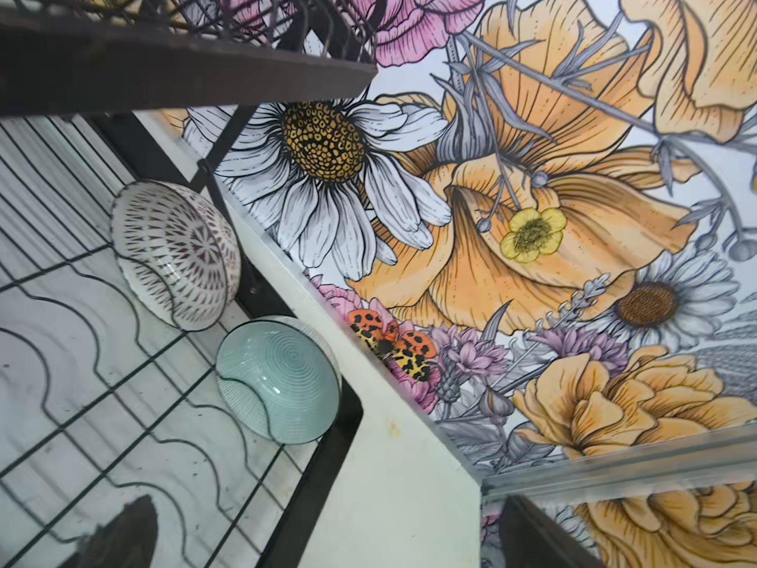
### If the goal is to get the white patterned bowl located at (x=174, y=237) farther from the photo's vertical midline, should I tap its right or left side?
Right.

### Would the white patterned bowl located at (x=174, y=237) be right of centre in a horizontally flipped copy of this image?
Yes.

